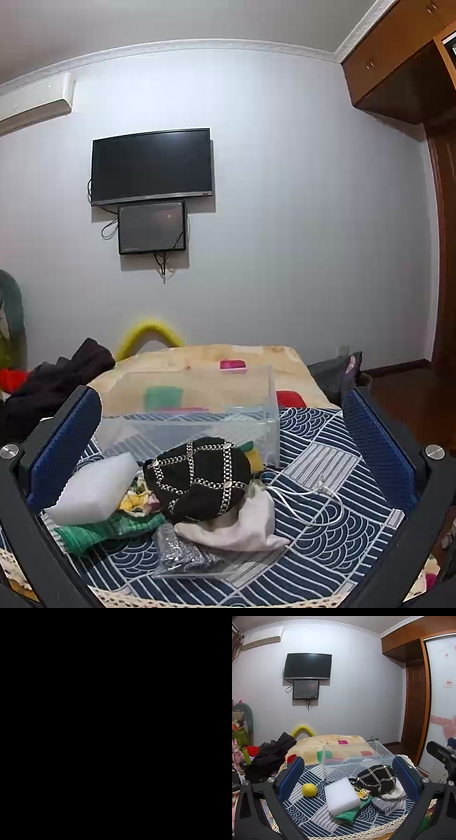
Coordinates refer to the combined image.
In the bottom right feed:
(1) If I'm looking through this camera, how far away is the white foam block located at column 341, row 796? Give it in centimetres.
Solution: 21.7 cm
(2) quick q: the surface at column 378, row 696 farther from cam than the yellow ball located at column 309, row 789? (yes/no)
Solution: Yes
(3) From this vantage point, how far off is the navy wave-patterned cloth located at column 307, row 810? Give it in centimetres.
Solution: 21.2 cm
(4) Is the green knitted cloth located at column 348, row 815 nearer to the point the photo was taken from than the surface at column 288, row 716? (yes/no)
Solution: Yes
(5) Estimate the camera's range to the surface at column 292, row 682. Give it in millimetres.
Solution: 1354 mm
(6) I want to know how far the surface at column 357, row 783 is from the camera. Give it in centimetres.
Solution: 28.4 cm
